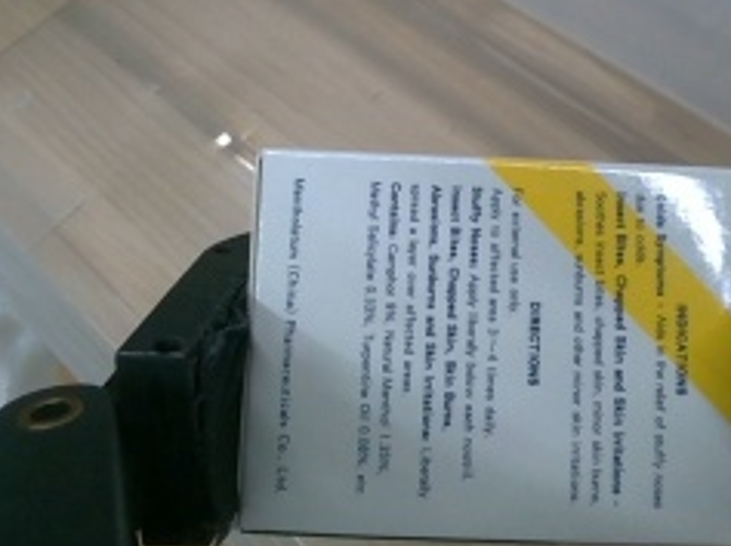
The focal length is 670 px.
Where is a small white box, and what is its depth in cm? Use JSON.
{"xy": [504, 371], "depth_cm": 7.8}
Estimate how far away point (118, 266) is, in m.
0.247
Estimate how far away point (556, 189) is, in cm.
8.2
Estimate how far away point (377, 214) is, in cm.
8.2
